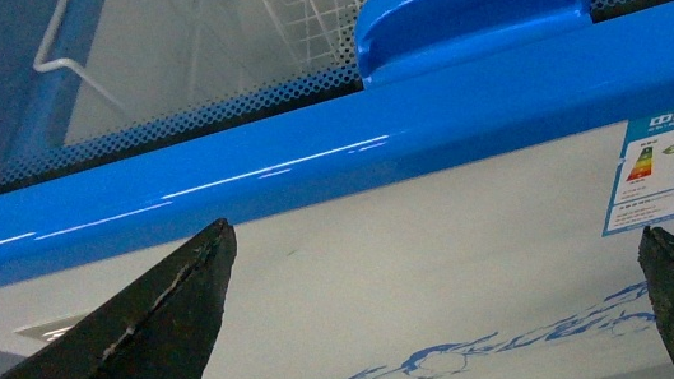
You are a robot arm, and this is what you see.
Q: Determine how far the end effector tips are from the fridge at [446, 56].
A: Roughly 8.5 centimeters.
